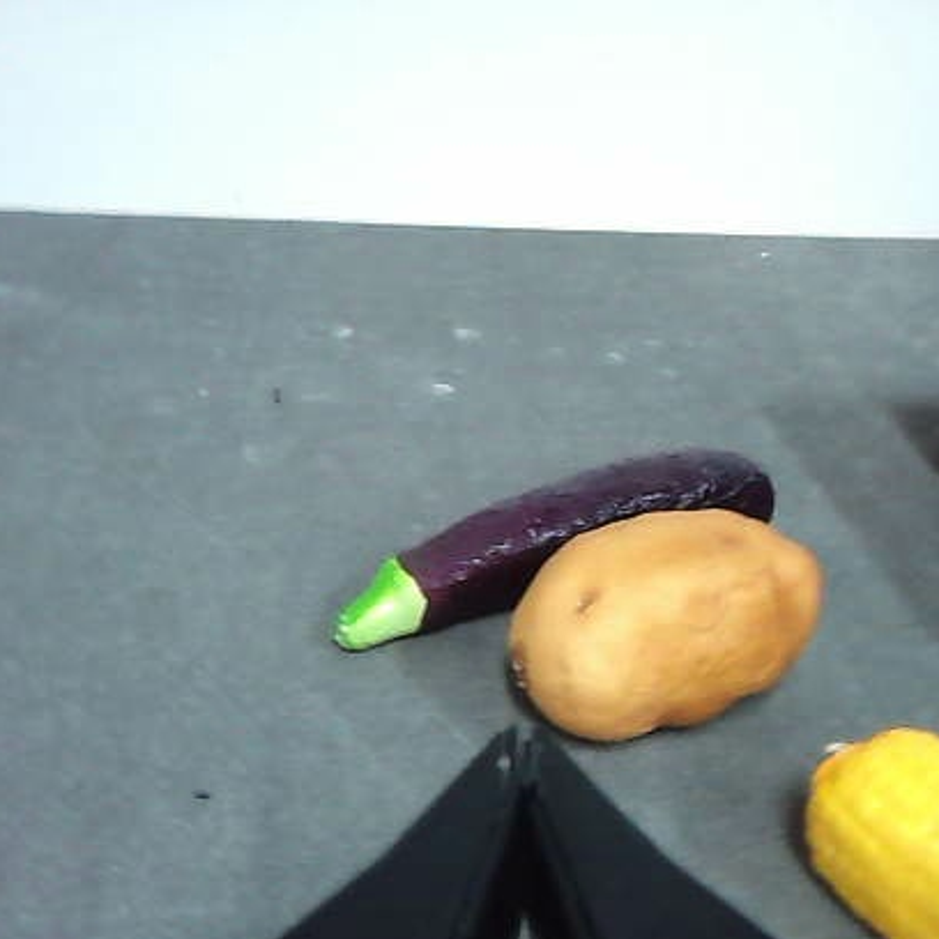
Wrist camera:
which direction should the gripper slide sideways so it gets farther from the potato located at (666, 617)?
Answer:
Left.
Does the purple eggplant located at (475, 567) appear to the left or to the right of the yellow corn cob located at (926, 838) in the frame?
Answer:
Left.
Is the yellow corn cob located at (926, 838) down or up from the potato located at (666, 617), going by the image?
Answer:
Down.
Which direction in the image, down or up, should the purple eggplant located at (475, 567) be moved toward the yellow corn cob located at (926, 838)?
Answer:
Down.
